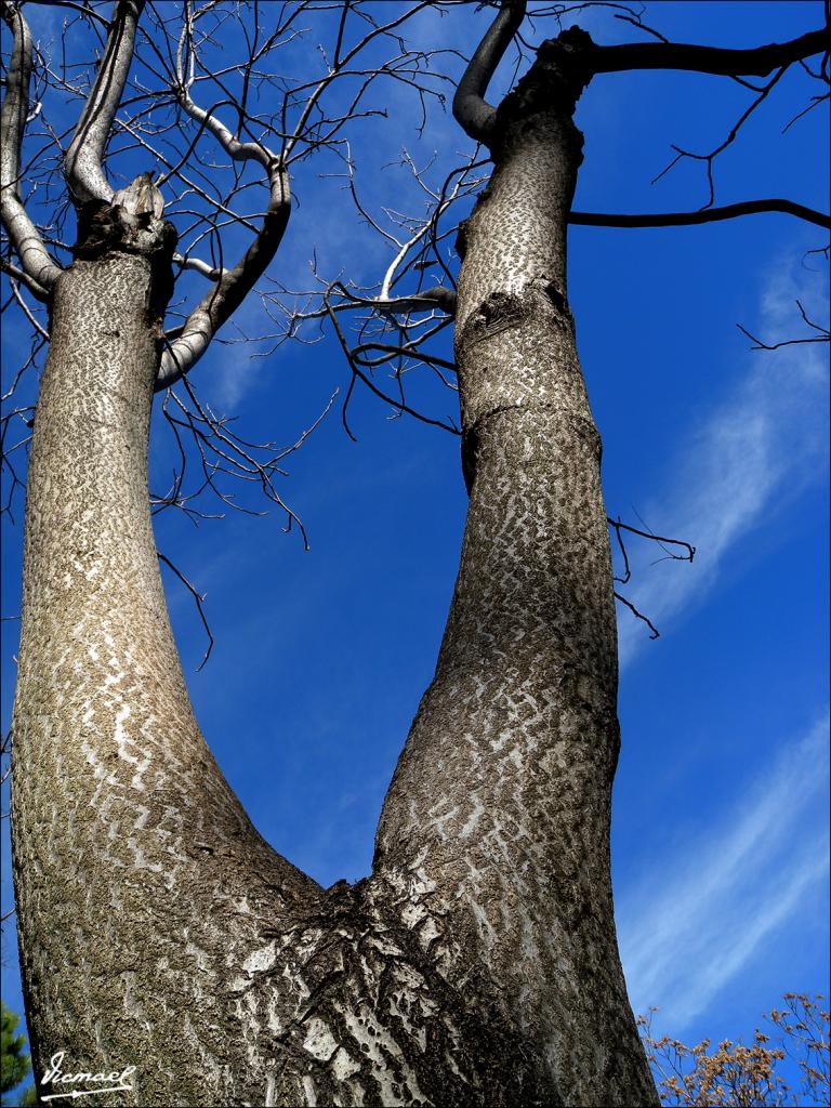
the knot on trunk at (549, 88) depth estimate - 6.9 ft
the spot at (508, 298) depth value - 5.8 ft
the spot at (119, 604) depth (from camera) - 5.1 ft
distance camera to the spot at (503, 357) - 5.6 ft
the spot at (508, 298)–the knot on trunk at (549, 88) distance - 1.9 ft
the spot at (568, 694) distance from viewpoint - 4.6 ft
